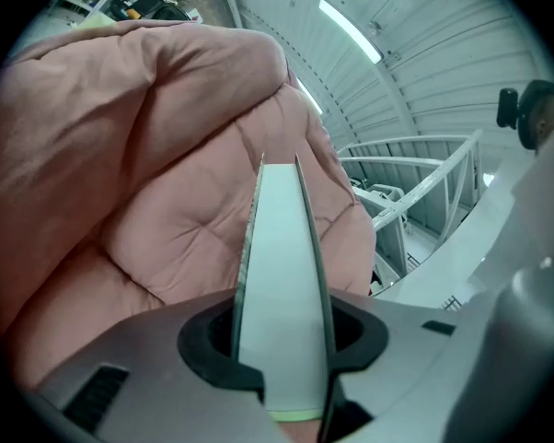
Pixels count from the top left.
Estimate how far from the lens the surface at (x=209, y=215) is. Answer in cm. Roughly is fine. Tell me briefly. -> The distance between the lens and the surface at (x=209, y=215) is 23 centimetres.
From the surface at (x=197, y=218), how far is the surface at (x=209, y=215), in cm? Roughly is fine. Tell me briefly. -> The straight-line distance between the surface at (x=197, y=218) and the surface at (x=209, y=215) is 2 centimetres.
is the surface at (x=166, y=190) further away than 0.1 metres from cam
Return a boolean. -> true
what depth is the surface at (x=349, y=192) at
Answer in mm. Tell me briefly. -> The depth of the surface at (x=349, y=192) is 369 millimetres.
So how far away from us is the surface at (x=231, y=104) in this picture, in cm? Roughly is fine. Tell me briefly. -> Relative to the camera, the surface at (x=231, y=104) sits at a depth of 18 centimetres.
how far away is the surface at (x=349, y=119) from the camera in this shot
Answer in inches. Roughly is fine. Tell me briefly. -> The range from the camera to the surface at (x=349, y=119) is 115 inches.
